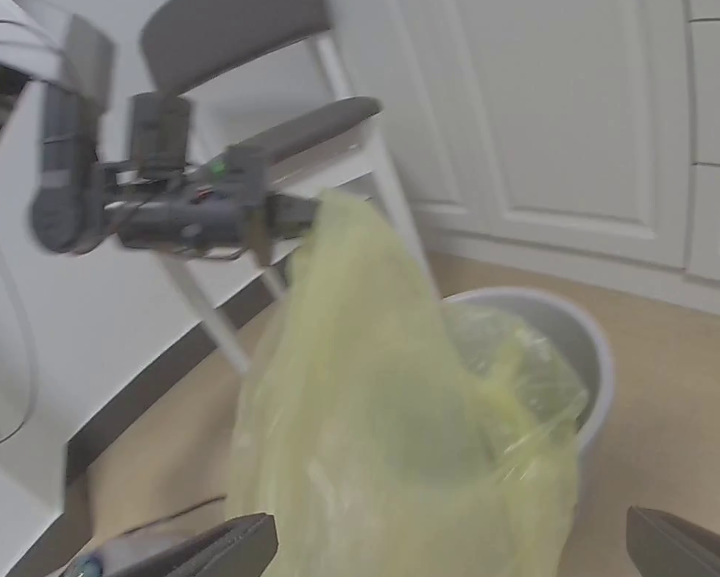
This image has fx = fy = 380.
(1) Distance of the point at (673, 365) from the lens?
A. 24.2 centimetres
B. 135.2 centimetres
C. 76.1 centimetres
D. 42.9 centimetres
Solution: D
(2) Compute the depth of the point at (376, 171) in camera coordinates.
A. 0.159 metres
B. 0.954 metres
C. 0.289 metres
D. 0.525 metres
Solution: D
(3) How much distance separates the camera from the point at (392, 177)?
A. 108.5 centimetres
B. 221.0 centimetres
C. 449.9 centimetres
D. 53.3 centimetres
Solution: D
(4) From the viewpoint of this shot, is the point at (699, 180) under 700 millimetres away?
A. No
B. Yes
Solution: B
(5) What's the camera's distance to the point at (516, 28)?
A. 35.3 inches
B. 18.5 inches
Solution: B
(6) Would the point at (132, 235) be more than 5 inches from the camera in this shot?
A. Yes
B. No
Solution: A
